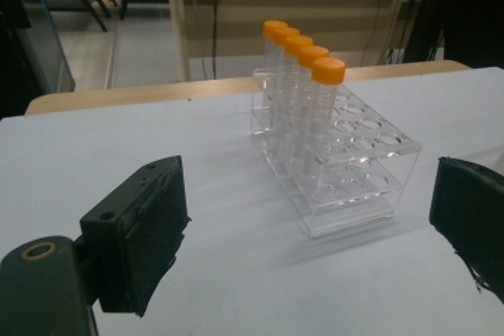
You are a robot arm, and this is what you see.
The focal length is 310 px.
Move the orange cap at (x=329, y=66), not the camera: which way, horizontally, gets it centred in the image?
Left
So if the orange cap at (x=329, y=66) were to go to where the orange-capped tube at (x=284, y=32) is, what's that move in the camera's left/right, up/down and forward/back? (Unit: centimetres) Roughly is fine.
Left: 3 cm, up: 4 cm and forward: 5 cm
if the fingers only open to 4 cm, is the orange cap at (x=329, y=66) narrow enough for them?
Yes
